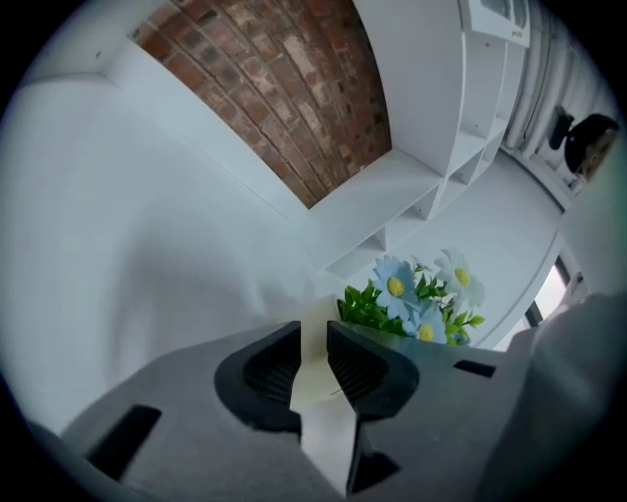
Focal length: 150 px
Say the depth of the point at [299, 287]. Use cm. 28.9
Give the depth of the point at [351, 244] relative to the camera. Use cm. 43.0
Farther one, the point at [284, 156] or the point at [425, 241]? point at [425, 241]
Let me know the depth of the point at [426, 219]. Use cm. 56.4
How long would a straight line from the point at [284, 156] to the point at [425, 241] be, in cm? 67.5
